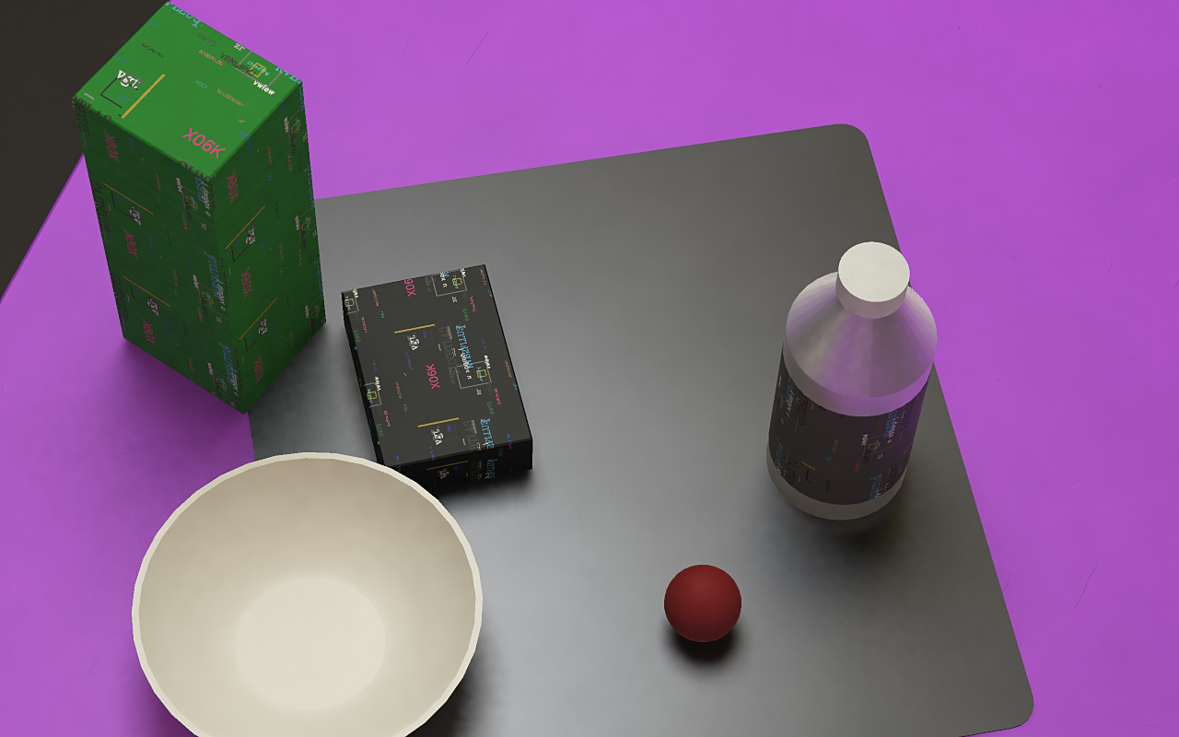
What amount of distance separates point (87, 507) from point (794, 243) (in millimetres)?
363

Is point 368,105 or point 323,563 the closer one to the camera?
point 323,563

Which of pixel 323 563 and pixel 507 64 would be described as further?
pixel 507 64

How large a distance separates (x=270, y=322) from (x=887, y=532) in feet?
0.983

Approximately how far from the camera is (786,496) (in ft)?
4.372

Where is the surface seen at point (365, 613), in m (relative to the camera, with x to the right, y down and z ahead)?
(-0.101, 0.110, 1.294)

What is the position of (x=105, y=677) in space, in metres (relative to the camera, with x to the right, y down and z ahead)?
(-0.215, 0.137, 1.280)

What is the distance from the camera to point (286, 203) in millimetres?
1265

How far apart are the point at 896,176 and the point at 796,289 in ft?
0.282

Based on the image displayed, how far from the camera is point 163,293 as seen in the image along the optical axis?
1.300 meters

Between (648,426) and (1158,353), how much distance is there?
249mm

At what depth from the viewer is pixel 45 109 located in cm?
256.6

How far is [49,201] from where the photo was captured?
251.6 centimetres

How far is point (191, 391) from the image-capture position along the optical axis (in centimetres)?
135.7

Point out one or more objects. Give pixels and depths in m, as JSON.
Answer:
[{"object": "bowl", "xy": [307, 602], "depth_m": 1.296}, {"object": "box", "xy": [437, 379], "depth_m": 1.329}]

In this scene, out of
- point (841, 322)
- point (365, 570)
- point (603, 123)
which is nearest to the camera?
point (841, 322)

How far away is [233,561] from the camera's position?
1.296 metres

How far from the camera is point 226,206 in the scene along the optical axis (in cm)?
121.3
